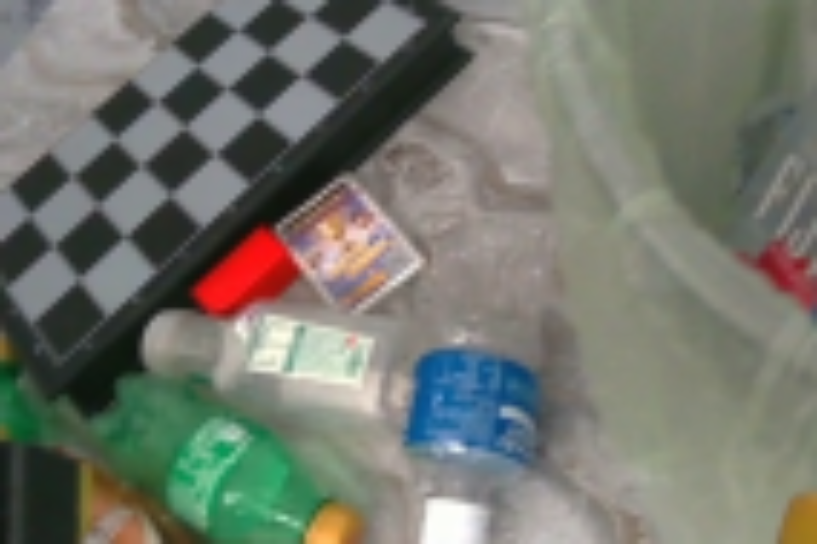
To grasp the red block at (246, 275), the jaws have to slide left.
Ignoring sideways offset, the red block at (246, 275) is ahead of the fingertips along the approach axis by 0.36 m.
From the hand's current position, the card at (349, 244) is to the left.
